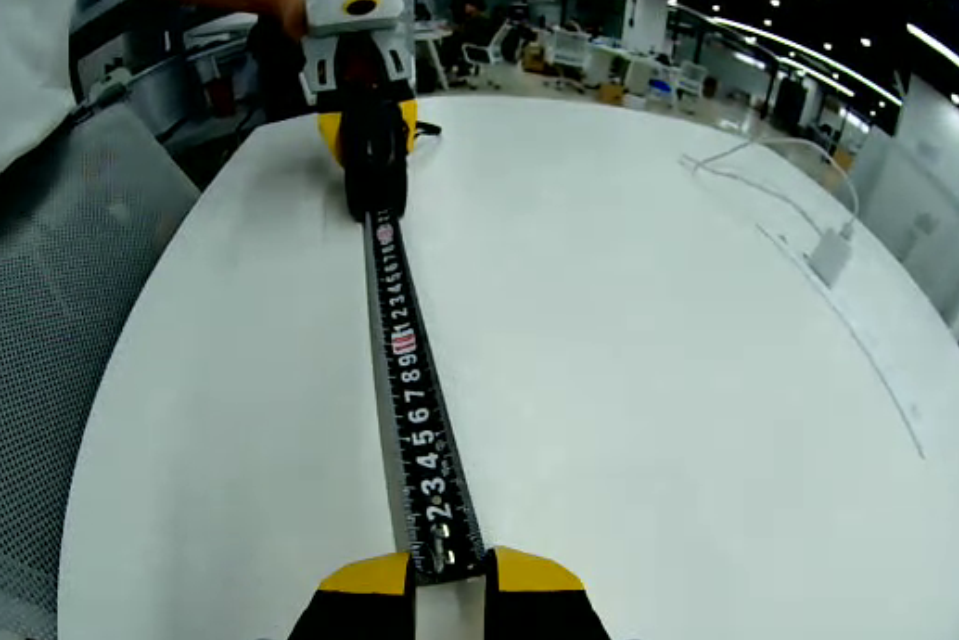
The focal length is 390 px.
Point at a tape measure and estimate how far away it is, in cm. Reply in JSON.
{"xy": [423, 470], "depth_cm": 13.8}
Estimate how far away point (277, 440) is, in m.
0.16
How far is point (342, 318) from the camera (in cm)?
20.2
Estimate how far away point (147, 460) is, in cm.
14.5
